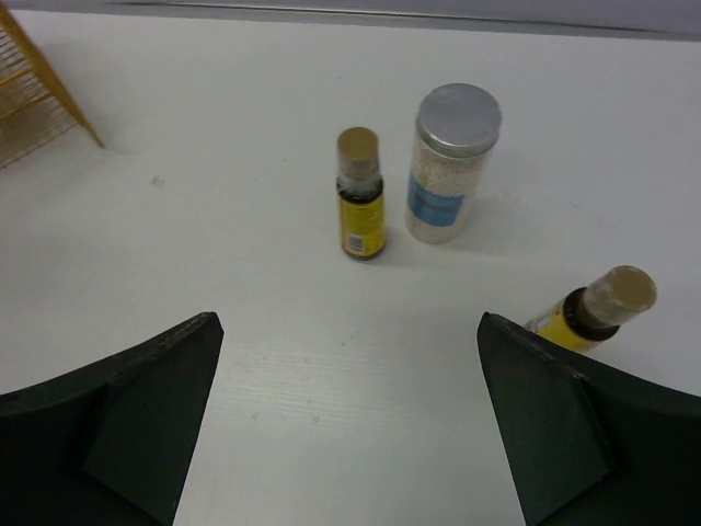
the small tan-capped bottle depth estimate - 0.317 m
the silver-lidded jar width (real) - 0.053 m
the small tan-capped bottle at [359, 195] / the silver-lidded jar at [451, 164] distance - 0.069 m
